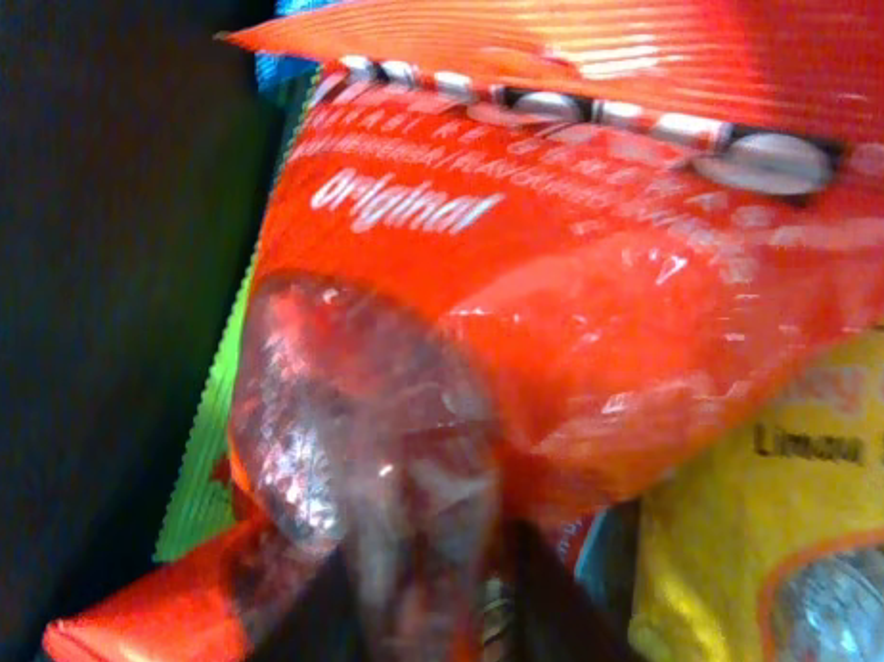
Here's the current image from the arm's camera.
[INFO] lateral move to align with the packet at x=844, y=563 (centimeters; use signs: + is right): 6
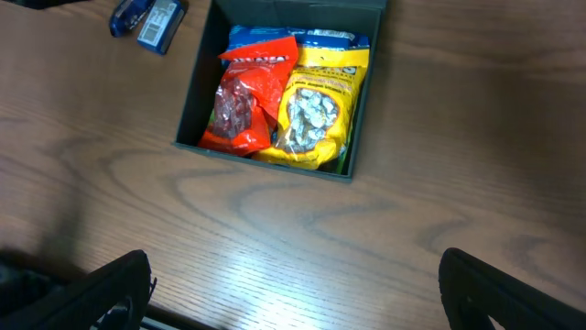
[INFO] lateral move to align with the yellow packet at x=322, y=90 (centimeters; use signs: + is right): 3
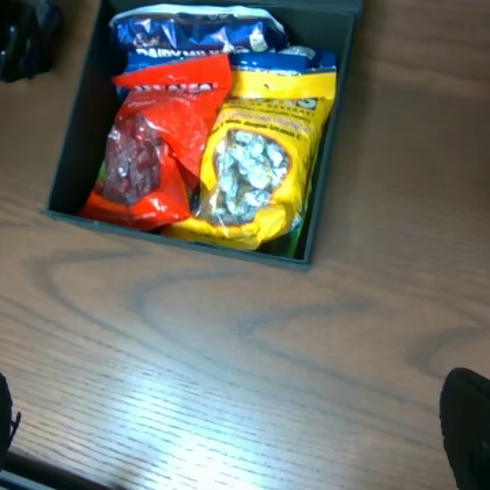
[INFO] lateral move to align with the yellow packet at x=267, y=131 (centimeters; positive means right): 3
